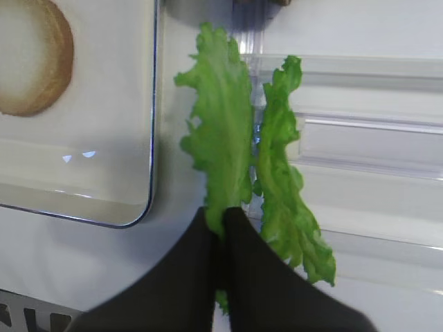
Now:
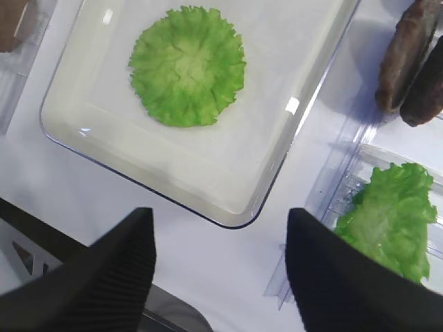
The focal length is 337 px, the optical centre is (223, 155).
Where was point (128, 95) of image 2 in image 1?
out of view
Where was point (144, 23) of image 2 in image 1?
out of view
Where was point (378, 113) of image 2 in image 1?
[259, 9]
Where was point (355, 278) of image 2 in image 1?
on the gripper
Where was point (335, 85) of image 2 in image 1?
out of view
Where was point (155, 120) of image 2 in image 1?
[15, 123]
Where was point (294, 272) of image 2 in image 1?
on the gripper
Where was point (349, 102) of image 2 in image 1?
[217, 10]
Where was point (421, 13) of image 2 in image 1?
out of view
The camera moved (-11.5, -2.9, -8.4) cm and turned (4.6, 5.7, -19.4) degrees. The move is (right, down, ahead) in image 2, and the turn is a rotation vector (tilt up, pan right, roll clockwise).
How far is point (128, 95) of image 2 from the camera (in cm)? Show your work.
Match in image 1: out of view, so can't triangulate
Depth ≈ 35.9 cm
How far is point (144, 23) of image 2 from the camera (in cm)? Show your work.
Match in image 1: out of view, so can't triangulate
Depth ≈ 35.3 cm
